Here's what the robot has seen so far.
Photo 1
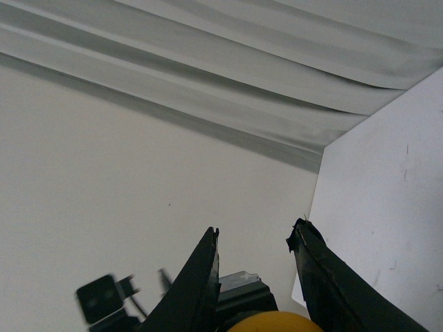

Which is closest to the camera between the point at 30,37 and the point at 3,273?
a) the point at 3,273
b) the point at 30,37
b) the point at 30,37

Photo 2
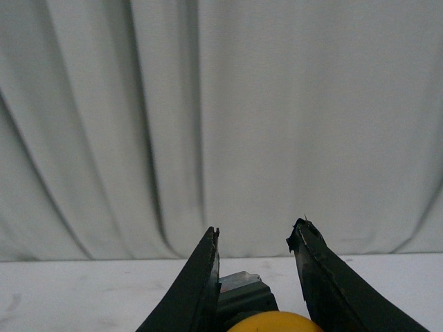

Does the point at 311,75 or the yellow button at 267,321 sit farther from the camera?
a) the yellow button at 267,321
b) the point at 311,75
b) the point at 311,75

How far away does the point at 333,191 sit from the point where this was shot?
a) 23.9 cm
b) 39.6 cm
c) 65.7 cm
b) 39.6 cm

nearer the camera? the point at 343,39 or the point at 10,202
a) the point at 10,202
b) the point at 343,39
b) the point at 343,39

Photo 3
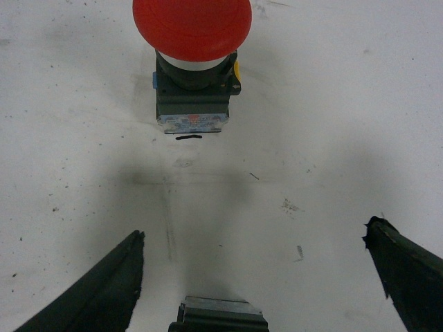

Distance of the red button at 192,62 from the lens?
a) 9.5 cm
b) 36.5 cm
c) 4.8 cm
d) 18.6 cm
a) 9.5 cm

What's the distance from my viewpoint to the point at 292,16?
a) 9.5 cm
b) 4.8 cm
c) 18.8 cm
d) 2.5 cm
c) 18.8 cm

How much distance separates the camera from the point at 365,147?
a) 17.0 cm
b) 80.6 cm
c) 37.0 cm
a) 17.0 cm

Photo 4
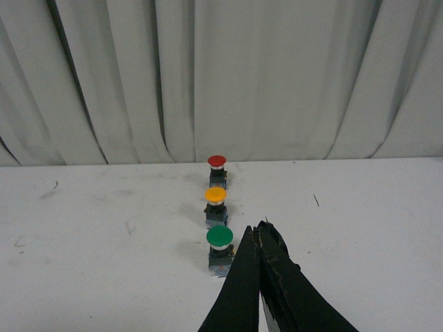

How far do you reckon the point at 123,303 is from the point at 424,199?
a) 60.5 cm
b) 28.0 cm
a) 60.5 cm

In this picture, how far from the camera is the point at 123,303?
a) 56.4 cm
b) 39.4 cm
b) 39.4 cm

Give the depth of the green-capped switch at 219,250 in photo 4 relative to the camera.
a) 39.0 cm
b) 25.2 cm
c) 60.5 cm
a) 39.0 cm

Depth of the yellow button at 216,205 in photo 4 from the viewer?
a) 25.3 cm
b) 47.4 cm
b) 47.4 cm

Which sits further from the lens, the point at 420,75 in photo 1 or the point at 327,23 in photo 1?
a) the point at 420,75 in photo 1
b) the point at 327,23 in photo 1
a) the point at 420,75 in photo 1

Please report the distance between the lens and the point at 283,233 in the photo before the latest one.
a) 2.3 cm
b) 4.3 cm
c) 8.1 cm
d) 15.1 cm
d) 15.1 cm

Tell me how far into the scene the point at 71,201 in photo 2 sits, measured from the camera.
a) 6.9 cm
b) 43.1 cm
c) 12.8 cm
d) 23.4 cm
b) 43.1 cm

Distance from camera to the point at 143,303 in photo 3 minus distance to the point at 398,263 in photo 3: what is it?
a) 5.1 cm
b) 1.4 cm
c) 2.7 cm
a) 5.1 cm

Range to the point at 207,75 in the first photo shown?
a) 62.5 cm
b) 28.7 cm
a) 62.5 cm

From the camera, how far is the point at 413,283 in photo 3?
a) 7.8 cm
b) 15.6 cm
a) 7.8 cm

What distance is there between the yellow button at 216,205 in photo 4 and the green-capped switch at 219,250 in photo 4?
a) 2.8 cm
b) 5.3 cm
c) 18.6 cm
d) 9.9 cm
d) 9.9 cm

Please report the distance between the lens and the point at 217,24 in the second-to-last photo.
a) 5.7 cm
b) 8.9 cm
b) 8.9 cm

